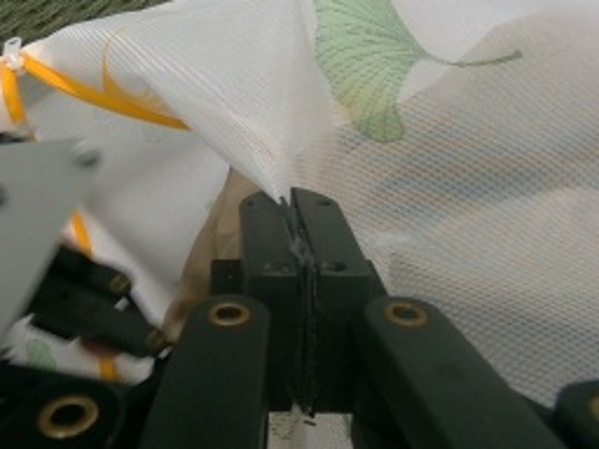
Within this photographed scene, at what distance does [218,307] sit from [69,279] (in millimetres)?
106

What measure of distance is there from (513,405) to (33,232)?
92 mm

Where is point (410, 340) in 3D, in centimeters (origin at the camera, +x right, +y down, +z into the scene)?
(1.4, 1.5, 6.8)

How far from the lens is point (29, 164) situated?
0.344 feet

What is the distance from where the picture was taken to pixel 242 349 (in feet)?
0.213

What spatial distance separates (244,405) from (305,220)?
0.154ft

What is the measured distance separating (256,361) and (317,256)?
0.027m

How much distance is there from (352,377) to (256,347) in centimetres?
2.3

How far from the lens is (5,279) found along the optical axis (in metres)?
0.095

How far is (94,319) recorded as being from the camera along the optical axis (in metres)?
0.160

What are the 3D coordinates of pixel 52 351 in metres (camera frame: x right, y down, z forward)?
(-0.117, 0.061, 0.232)

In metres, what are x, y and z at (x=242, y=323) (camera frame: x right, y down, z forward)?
(-0.008, 0.014, 0.070)

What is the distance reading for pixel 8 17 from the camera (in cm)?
27.6

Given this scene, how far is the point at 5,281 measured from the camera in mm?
94

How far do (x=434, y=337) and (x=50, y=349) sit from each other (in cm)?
21.8

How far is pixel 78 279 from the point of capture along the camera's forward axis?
15.9 cm

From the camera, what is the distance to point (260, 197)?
0.123 meters

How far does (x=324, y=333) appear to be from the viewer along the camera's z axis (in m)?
0.081
